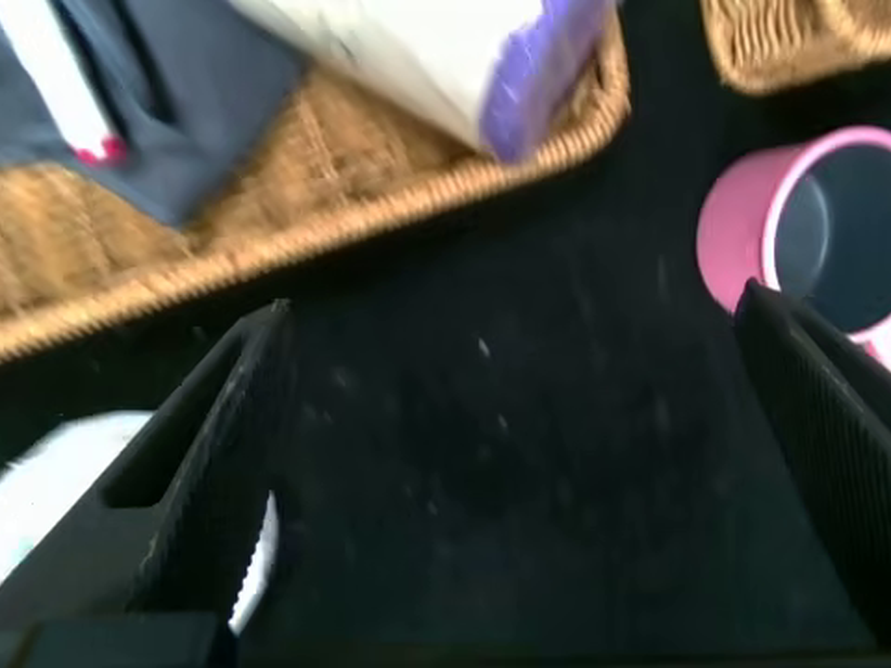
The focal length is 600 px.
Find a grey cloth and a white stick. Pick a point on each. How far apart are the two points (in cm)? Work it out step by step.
Grey cloth: at (195, 77), depth ≈ 19.6 cm
White stick: at (77, 108), depth ≈ 18.4 cm
Difference across the image ≈ 3.5 cm
Depth difference = 19.6 - 18.4 = 1.2 cm
Distance = √(difference across the image² + depth difference²) = √(3.5² + 1.2²) = 3.7 cm
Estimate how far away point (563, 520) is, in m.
0.288
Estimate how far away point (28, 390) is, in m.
0.225
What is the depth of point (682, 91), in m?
0.269
